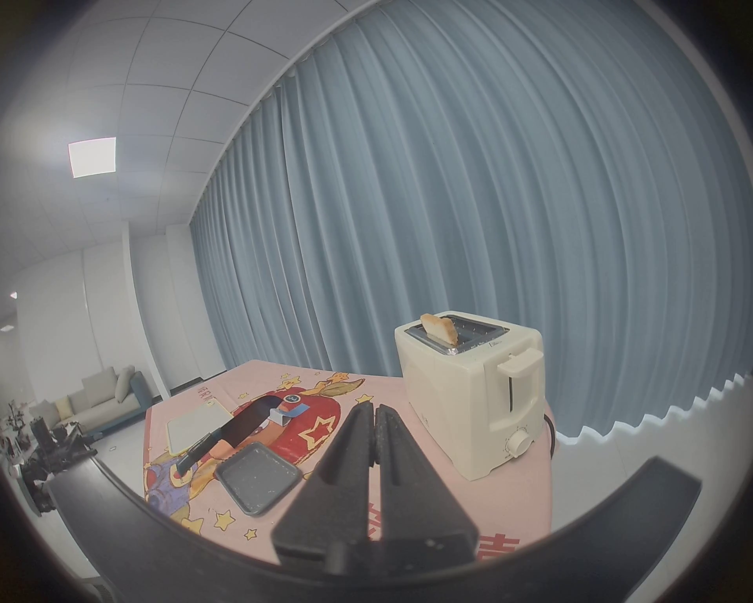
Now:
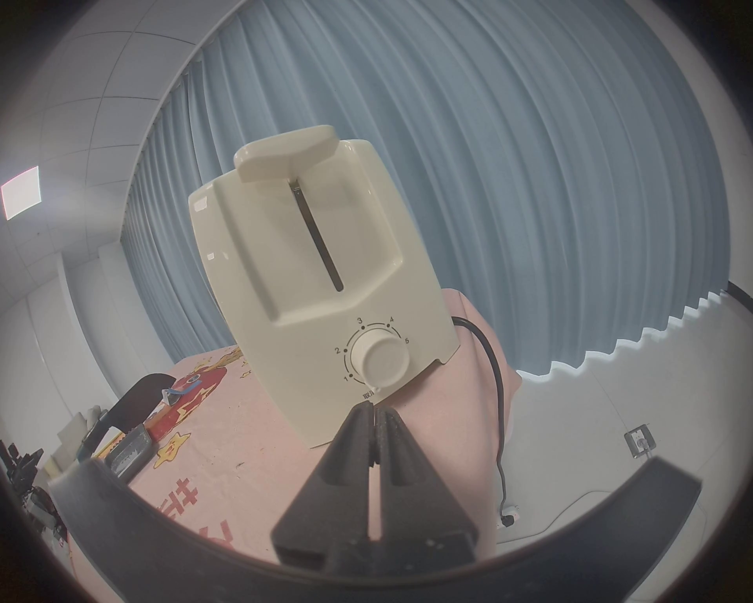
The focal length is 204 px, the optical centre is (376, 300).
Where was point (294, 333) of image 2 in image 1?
[493, 433]
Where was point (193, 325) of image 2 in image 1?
[250, 321]
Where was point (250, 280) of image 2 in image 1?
[486, 413]
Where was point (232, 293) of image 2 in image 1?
[477, 418]
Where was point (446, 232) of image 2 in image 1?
[518, 301]
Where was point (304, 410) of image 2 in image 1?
[479, 464]
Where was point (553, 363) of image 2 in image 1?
[584, 428]
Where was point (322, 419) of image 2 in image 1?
[483, 468]
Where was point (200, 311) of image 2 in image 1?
[263, 312]
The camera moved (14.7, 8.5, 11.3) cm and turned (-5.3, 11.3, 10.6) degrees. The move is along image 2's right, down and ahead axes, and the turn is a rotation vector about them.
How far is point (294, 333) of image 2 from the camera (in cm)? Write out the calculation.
In image 1: (493, 433)
Lens distortion: too large to triangulate
Estimated depth ≈ 9.4 cm
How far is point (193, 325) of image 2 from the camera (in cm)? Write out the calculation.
In image 1: (250, 321)
Lens distortion: too large to triangulate
Estimated depth ≈ 155.6 cm
